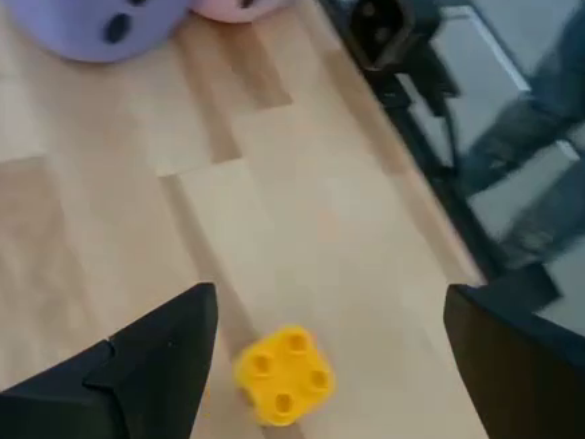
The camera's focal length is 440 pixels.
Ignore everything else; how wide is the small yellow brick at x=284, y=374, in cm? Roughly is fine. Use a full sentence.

For the small yellow brick at x=284, y=374, the width is 3 cm.

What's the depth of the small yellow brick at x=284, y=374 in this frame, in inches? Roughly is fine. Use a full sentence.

Along the camera's viewing axis, the small yellow brick at x=284, y=374 is 6 in out.

